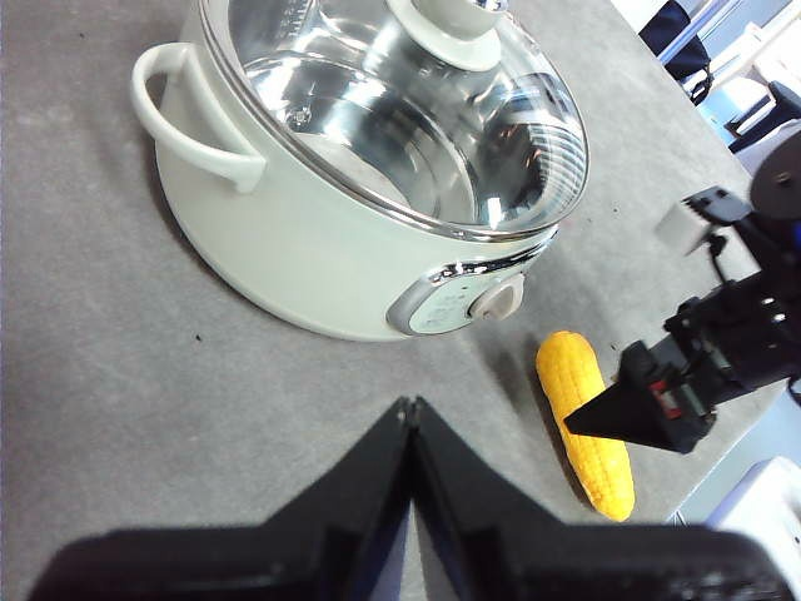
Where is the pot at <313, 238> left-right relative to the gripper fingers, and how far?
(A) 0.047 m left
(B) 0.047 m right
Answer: A
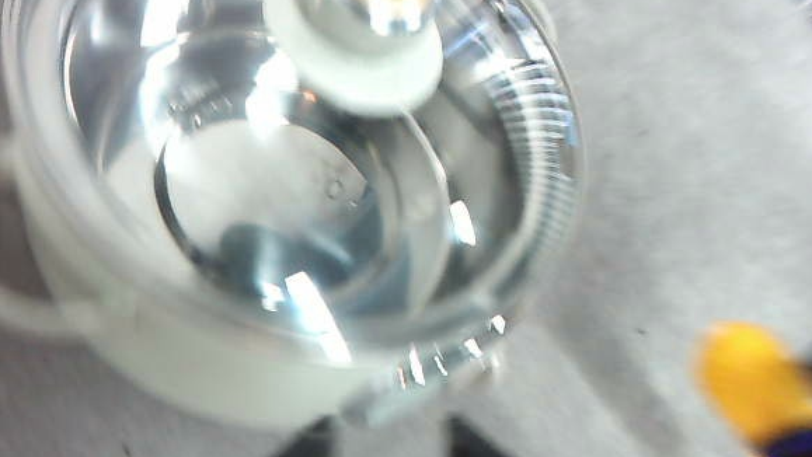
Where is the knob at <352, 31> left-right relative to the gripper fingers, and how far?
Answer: 0.013 m left
